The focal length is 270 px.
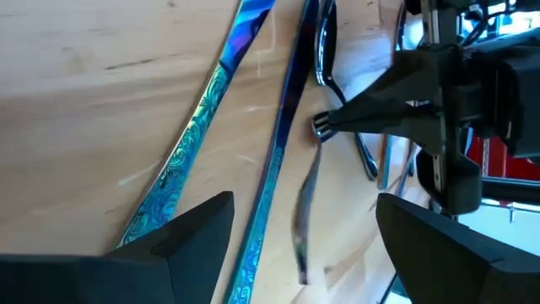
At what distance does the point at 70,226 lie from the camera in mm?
98

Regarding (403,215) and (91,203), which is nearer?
(403,215)

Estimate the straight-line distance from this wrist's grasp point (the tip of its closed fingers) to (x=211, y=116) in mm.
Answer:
61

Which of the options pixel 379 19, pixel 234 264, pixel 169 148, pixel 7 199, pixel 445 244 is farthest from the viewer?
pixel 379 19

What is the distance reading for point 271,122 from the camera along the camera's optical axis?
0.17m

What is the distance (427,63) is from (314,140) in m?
0.09

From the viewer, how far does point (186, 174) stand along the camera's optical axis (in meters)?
0.13

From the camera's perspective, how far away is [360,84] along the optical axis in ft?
0.85

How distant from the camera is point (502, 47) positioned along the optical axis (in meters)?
0.17

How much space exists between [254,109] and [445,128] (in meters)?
0.13

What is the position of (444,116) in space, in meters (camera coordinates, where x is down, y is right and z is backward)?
(-0.027, 0.118, -0.186)

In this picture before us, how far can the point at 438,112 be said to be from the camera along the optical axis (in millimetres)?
187

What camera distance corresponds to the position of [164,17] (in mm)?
117

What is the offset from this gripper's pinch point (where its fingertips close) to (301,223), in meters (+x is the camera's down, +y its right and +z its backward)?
(0.032, 0.012, -0.096)

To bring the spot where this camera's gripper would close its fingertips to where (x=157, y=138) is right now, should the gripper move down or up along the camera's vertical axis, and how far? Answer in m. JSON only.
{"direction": "up", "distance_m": 0.026}

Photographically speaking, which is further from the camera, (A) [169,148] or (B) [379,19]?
(B) [379,19]

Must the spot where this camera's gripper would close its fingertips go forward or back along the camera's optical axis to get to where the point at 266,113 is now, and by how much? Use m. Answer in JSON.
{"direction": "forward", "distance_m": 0.059}

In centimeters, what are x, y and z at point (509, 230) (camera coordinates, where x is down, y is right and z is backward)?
(61.6, 191.5, -218.7)

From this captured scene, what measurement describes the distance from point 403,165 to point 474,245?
343 mm

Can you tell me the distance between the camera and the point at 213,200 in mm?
93

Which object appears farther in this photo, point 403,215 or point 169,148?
point 169,148

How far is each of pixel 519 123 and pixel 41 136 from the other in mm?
224

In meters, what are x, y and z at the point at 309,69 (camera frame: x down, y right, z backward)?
(-0.061, 0.026, -0.195)

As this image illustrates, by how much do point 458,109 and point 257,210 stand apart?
14.7cm

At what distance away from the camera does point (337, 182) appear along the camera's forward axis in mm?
242

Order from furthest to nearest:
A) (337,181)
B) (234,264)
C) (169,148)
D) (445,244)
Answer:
(337,181)
(234,264)
(169,148)
(445,244)
